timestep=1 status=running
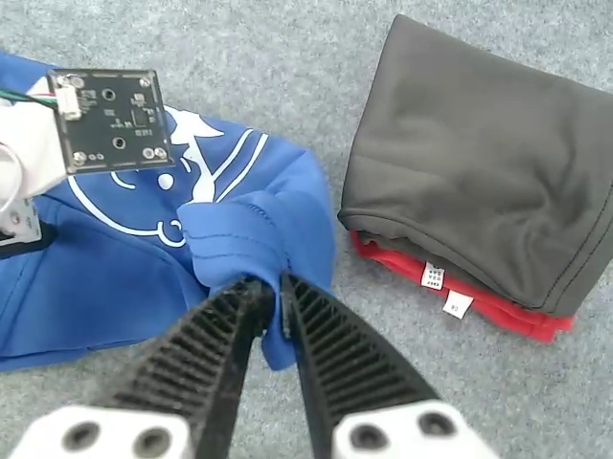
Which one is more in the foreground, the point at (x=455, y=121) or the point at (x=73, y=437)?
The point at (x=73, y=437).
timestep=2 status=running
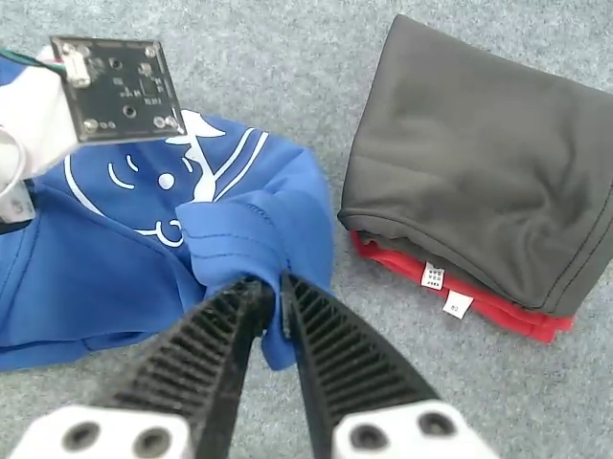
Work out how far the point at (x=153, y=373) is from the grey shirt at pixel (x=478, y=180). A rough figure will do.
0.23 meters.
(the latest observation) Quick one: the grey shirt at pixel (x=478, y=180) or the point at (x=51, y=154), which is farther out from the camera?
The grey shirt at pixel (x=478, y=180).
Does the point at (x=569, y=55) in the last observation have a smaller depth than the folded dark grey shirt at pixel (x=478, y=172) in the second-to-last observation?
No.
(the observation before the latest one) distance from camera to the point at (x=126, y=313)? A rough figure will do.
0.25 meters.
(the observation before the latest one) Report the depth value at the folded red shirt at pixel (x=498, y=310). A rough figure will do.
0.29 meters.
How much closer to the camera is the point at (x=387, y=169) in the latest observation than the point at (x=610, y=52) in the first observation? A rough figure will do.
0.07 meters.
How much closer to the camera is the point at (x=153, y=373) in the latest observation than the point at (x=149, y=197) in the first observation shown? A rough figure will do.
0.16 meters.
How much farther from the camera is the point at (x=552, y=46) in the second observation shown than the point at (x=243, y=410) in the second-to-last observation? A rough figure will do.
0.04 meters.
